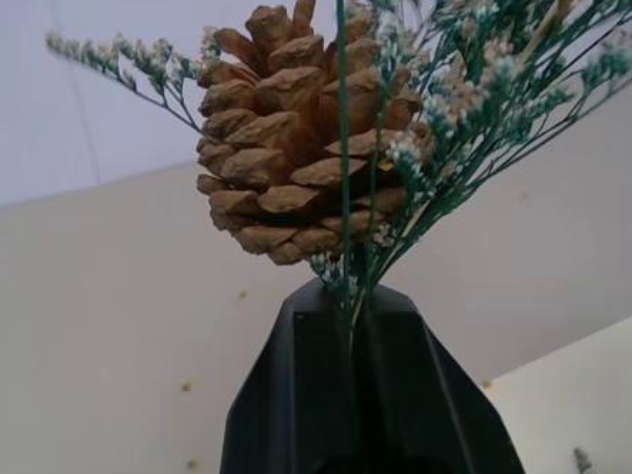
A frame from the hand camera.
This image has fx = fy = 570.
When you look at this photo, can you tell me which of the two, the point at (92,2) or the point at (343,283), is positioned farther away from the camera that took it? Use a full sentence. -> In terms of distance to the camera, between the point at (92,2) and the point at (343,283) the larger belongs to the point at (92,2).
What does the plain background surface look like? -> Pale beige with small specks
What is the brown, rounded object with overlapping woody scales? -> It is a pine cone.
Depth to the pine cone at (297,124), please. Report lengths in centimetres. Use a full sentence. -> The range from the camera to the pine cone at (297,124) is 9.4 cm.
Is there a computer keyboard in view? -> No, there is no computer keyboard in view.
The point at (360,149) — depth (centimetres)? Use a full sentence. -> Measured from the camera, the point at (360,149) is 8.8 cm away.
